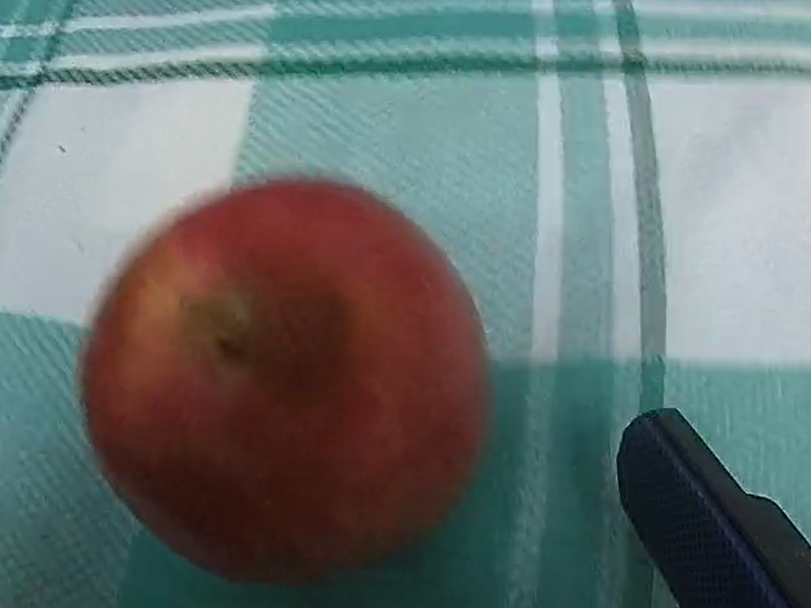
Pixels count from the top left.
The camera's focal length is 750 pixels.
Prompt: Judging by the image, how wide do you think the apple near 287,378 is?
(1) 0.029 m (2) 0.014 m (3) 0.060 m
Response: 3

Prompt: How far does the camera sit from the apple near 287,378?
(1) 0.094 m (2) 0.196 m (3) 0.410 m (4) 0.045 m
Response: 1

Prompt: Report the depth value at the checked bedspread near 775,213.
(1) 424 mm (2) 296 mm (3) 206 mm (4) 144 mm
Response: 4

